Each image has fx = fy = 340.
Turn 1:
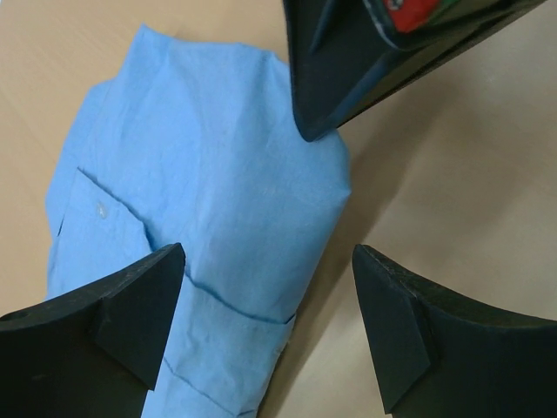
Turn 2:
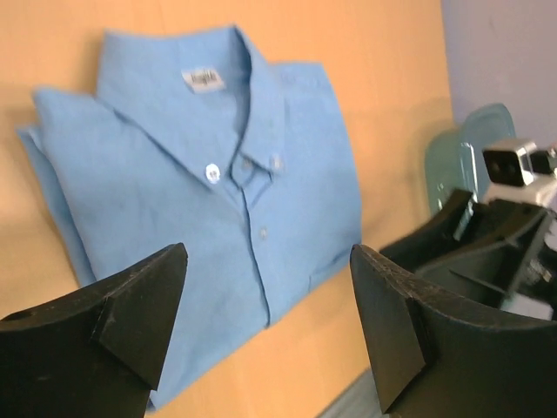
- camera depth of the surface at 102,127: 20.8 cm.
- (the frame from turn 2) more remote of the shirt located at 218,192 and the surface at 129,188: The shirt located at 218,192.
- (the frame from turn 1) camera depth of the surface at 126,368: 9.4 cm.
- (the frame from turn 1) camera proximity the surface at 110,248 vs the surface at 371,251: The surface at 371,251.
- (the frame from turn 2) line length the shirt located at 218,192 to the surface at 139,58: 10.7 cm.
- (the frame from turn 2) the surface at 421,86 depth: 58.1 cm.
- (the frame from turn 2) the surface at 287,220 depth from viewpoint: 31.0 cm.
